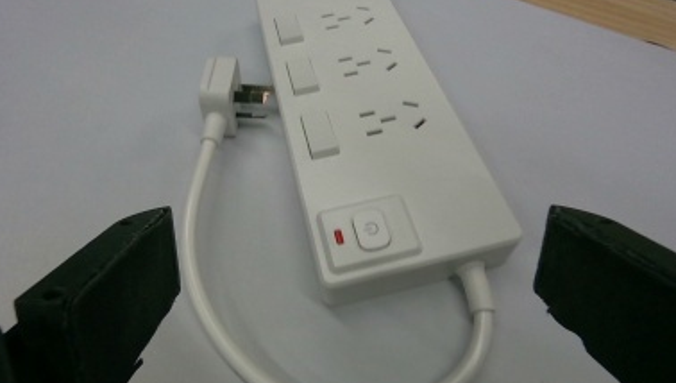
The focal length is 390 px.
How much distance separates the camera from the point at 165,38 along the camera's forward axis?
0.932 ft

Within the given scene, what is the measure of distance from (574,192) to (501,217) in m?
0.063

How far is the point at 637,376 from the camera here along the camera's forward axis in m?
0.072

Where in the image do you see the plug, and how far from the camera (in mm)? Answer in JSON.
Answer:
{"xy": [220, 92], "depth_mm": 201}

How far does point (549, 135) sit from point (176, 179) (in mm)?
211

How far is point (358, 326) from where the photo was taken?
16.7cm

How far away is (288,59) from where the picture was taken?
226mm

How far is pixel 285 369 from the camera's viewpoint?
15.9 centimetres

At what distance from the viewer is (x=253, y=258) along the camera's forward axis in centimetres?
18.6

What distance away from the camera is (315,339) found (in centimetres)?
16.5

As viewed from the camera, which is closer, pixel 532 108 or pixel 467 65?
pixel 532 108

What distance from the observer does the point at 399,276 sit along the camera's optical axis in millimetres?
162

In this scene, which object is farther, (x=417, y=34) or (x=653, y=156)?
(x=417, y=34)

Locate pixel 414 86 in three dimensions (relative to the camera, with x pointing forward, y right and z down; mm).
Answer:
(210, 40, -56)

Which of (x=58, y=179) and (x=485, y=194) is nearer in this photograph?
(x=485, y=194)

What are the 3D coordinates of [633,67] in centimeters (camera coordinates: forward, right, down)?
(25.2, 18.6, -7.8)

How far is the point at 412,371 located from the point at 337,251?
57 millimetres

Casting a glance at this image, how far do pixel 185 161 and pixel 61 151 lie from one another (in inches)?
3.14
